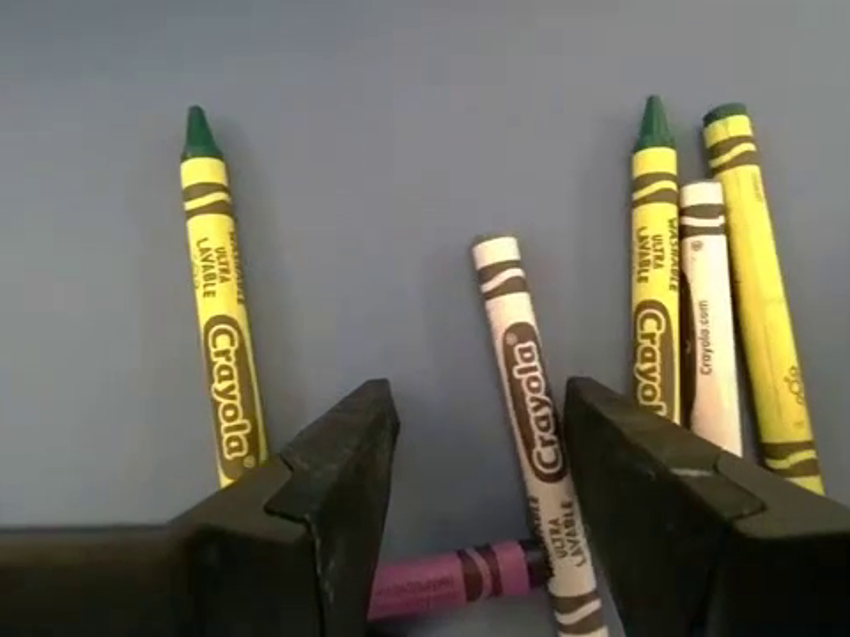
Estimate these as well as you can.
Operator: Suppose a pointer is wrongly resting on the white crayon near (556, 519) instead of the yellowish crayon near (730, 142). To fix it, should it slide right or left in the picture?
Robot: right
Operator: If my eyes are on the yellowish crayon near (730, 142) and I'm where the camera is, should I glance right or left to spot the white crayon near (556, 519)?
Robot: left
